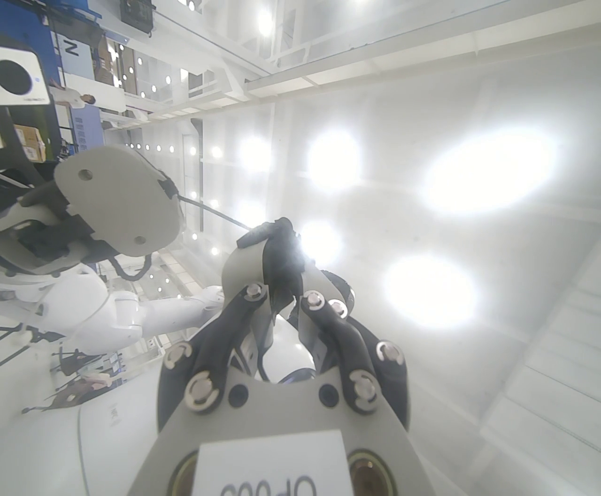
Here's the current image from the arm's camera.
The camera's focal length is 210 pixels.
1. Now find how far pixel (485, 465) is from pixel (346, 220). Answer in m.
roughly 4.43m
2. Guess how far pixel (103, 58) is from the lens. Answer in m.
roughly 4.59m
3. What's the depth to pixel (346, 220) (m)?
roughly 4.01m
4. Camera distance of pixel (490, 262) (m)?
roughly 3.11m
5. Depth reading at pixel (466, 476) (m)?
roughly 3.38m
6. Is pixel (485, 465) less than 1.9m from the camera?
no
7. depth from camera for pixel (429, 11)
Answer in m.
roughly 2.89m
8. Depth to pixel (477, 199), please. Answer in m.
roughly 2.99m
